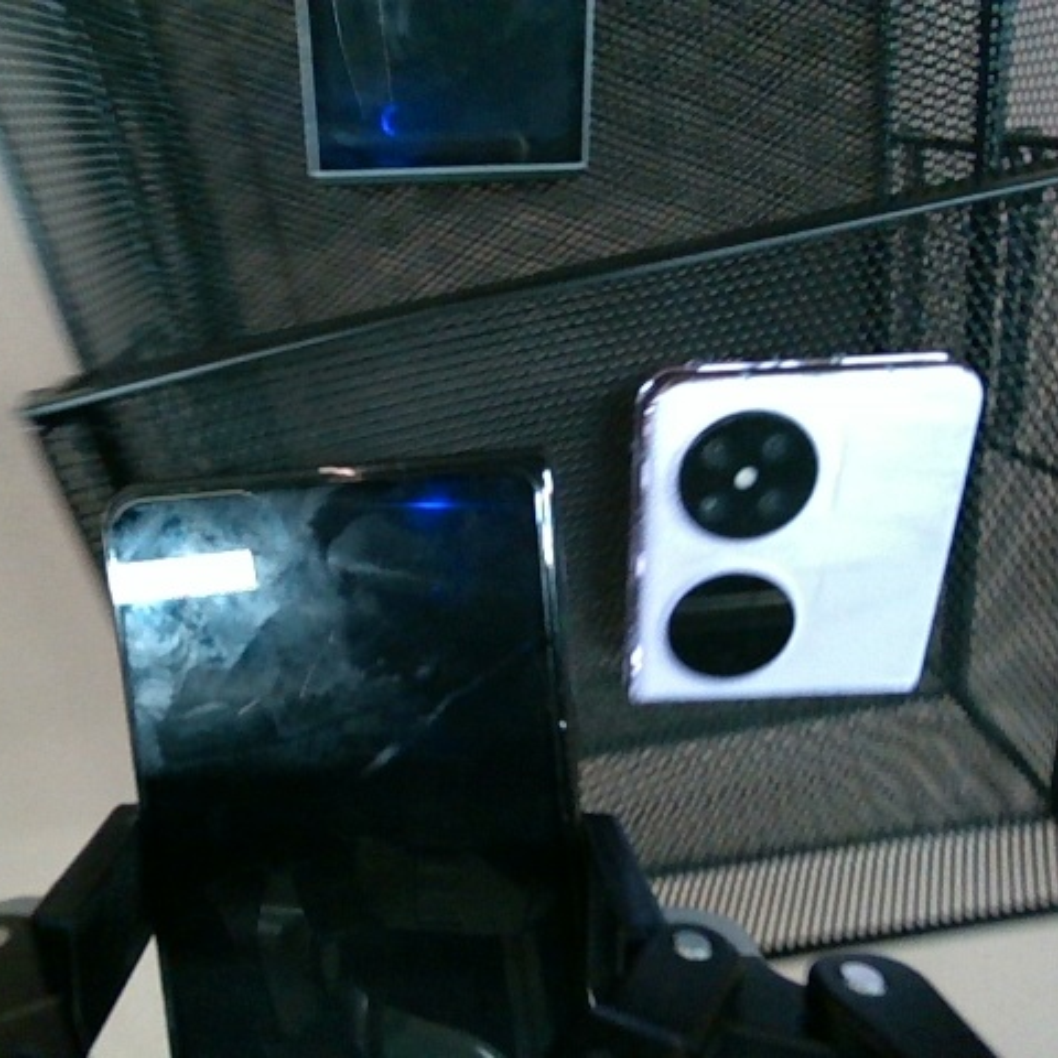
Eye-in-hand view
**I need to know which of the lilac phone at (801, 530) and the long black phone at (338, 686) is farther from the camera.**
Of the lilac phone at (801, 530) and the long black phone at (338, 686), the one with the larger depth is the lilac phone.

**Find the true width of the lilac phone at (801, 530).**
The breadth of the lilac phone at (801, 530) is about 3.0 inches.

